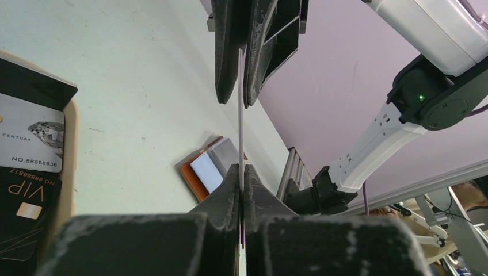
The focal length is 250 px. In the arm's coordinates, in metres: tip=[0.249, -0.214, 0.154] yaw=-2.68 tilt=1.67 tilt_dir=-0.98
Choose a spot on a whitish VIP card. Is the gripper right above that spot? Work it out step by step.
Whitish VIP card: pixel (31, 122)
Going straight down, the gripper lands at: (99, 241)
Offset right in the picture ≈ -0.095 m
Offset up in the picture ≈ 0.042 m
Picture right, in the arm's axes = (cos(yaw), sin(yaw)) = (cos(-2.68), sin(-2.68)) = (-0.895, -0.445)
Picture up, in the arm's axes = (-sin(yaw), cos(yaw)) = (0.445, -0.895)
Move = offset right × picture right + offset up × picture up = -0.095 × (-0.895, -0.445) + 0.042 × (0.445, -0.895) = (0.104, 0.005) m
New position = tip + move = (0.249, -0.214) + (0.104, 0.005) = (0.353, -0.209) m
Length of the move = √(0.104² + 0.005²) = 0.104 m
Lined up (within 0.02 m)? 0.104 ≥ 0.02, so no
